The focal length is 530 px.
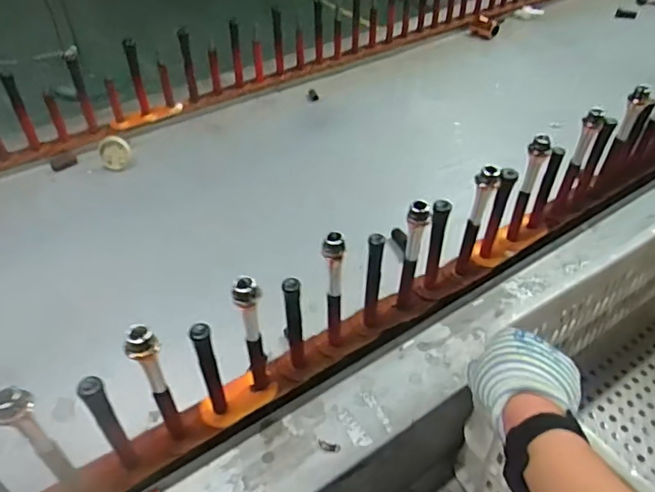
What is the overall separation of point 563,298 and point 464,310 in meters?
0.144

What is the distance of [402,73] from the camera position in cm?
133.0

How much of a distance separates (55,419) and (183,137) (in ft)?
2.014

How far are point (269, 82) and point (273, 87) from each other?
0.059 ft

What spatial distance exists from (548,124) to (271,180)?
627 mm

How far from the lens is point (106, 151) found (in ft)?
3.215

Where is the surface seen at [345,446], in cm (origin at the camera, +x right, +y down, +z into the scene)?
(2.0, 22.2, 59.0)

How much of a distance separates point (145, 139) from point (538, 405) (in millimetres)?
877

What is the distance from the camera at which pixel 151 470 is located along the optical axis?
21.37 inches

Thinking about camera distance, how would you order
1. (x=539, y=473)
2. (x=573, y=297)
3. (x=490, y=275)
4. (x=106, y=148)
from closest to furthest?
(x=539, y=473) → (x=573, y=297) → (x=490, y=275) → (x=106, y=148)

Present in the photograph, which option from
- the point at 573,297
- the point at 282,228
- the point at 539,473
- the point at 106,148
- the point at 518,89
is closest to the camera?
the point at 539,473

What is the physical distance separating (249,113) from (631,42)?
1.194m

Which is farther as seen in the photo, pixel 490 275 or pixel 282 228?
pixel 282 228

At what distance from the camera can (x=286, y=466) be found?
1.889ft

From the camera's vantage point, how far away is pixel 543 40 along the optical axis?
5.227 ft

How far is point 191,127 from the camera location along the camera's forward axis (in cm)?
109.1

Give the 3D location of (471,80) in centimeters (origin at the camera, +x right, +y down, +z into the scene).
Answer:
(36.0, -41.5, 133.6)

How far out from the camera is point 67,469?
1.726 feet

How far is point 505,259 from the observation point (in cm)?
80.1

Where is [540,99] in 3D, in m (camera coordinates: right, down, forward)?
(0.509, -0.350, 1.271)

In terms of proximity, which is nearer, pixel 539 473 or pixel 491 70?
pixel 539 473

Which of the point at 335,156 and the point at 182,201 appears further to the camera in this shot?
the point at 335,156

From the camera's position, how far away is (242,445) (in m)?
0.594
